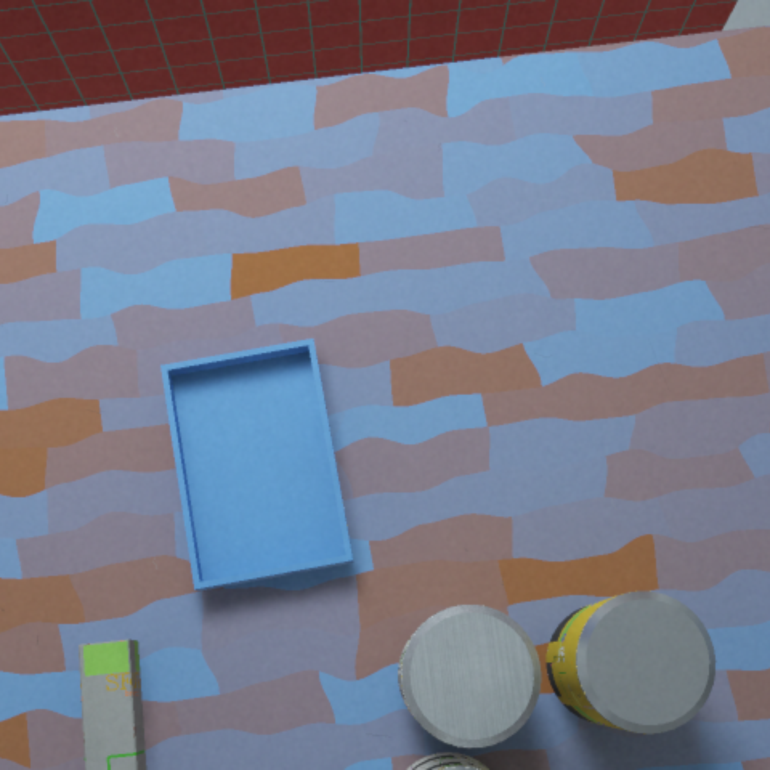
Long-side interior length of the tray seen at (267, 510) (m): 0.12
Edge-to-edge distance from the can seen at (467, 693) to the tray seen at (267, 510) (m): 0.05
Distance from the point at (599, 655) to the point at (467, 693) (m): 0.06
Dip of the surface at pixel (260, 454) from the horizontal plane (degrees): 0
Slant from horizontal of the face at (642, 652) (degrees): 0
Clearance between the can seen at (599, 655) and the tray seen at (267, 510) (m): 0.12
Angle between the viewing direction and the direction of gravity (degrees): 12
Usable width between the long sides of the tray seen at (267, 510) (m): 0.08
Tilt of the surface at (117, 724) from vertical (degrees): 90
